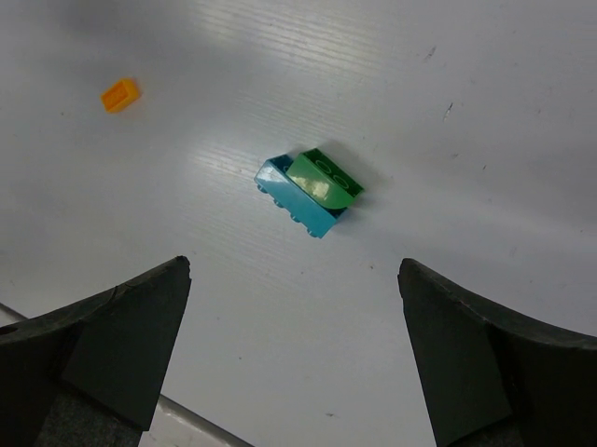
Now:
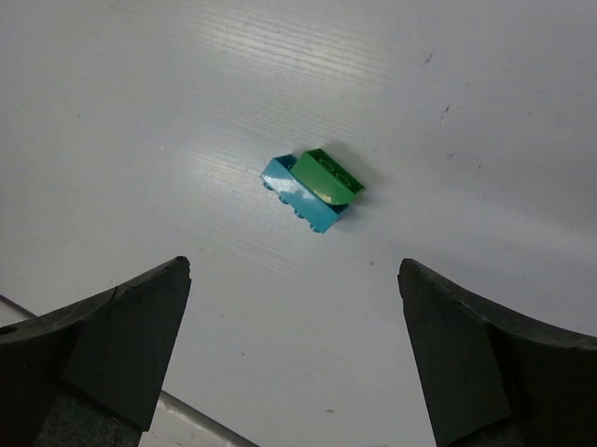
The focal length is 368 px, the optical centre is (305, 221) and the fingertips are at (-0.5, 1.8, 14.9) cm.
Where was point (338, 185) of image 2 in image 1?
[336, 187]
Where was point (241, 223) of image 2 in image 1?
[235, 225]
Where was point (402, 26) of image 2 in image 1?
[402, 18]
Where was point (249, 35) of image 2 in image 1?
[240, 28]
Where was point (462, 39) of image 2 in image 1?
[464, 32]
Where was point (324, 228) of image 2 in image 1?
[321, 233]
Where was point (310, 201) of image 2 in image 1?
[306, 205]
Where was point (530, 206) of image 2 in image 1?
[534, 208]
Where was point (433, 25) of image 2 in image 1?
[434, 17]
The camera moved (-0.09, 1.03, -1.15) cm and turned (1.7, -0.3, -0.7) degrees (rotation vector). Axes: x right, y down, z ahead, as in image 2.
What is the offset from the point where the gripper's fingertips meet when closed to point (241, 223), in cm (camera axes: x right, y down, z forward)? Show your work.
Match in image 1: (235, 225)
Lens distortion: small
Corrected for the turn = (235, 225) rotated by (-1.7, 0.3, 0.7) degrees = (237, 235)
Shift in y = 235 − 223 = 12 px
Pixels from centre = 235 − 221 = 14 px
Depth = (focal length × move down − pixels from centre × move ahead) ÷ shift = (368 × 1.03 − 14 × (-1.15)) ÷ 12 = (379.04 − (-16.1)) ÷ 12 = 395.14 ÷ 12 = 32.9 cm
Right of the camera = (x − centre x) × depth ÷ focal length = (241 − 305) × 32.9 ÷ 368 = -5.7 cm
Down from the camera = (y − centre y) × depth ÷ focal length = (223 − 221) × 32.9 ÷ 368 = 0.2 cm
Offset = (right, down, depth) − fingertips = (-5.7, 0.2, 32.9) − (-0.5, 1.8, 14.9) = (-5.2, -1.6, 18.0) cm
Would closing now pinch that exact spot? no
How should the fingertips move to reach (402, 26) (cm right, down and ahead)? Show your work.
Match in image 1: (402, 18)
Lens distortion: small
Corrected for the turn = (402, 18) rotated by (-1.7, 0.3, 0.7) degrees = (405, 33)
Shift in y = 33 − 26 = 7 px, too small to triangulate
Estimated depth ≈ 23.9 cm
Right of the camera ≈ 6.4 cm
Down from the camera ≈ -12.8 cm
Offset = (right, down, depth) − fingertips = (6.4, -12.8, 23.9) − (-0.5, 1.8, 14.9) = (6.9, -14.6, 9.0) cm
Would closing now pinch that exact spot? no
